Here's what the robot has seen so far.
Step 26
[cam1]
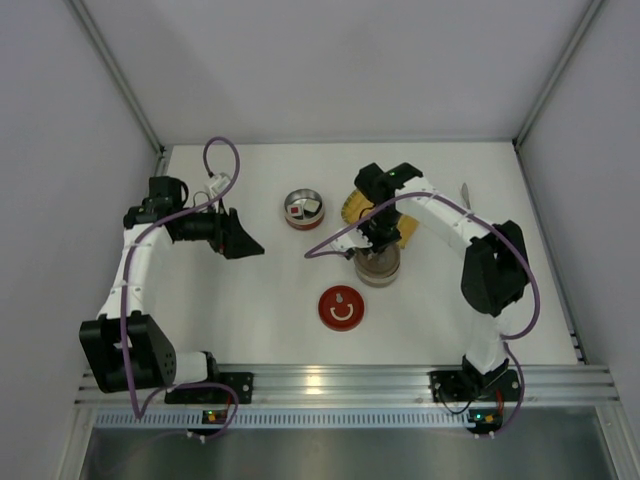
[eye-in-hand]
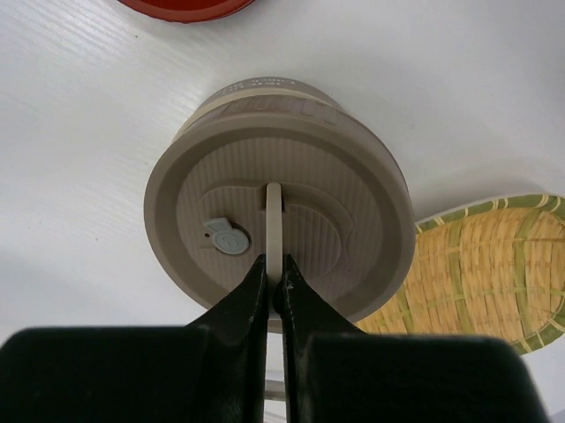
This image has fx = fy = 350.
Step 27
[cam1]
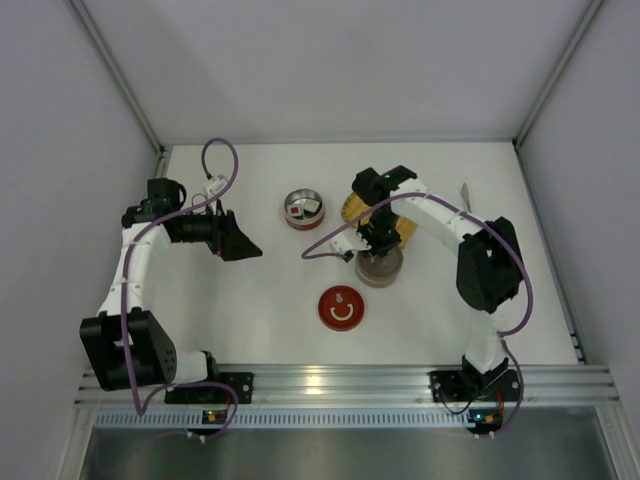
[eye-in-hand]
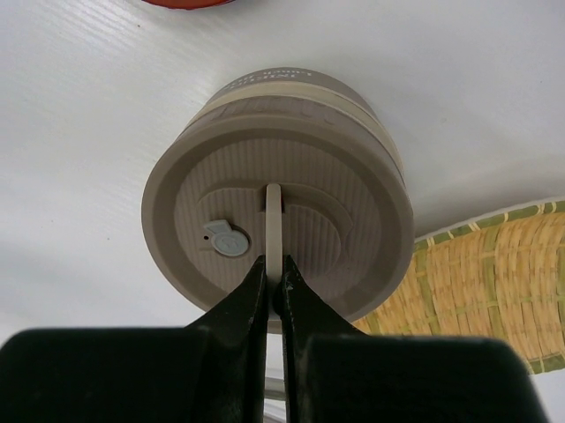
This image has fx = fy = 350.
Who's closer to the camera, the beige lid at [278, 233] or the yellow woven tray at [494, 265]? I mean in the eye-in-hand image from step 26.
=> beige lid
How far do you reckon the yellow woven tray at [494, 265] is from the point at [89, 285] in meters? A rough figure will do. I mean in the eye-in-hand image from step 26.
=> 0.32
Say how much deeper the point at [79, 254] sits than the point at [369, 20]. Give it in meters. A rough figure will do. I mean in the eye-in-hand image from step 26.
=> 0.09
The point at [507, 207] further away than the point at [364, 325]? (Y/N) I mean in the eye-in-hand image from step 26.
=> N
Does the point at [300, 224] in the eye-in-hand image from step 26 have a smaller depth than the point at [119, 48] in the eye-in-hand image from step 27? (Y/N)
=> Y
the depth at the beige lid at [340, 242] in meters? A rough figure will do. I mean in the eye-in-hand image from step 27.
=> 0.14
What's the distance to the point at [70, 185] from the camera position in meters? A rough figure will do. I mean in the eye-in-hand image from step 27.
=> 0.23
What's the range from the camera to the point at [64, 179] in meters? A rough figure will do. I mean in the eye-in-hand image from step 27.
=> 0.22
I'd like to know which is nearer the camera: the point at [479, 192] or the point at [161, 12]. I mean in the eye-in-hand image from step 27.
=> point at [161, 12]
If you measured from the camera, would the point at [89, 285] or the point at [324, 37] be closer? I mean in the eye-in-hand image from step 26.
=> point at [324, 37]
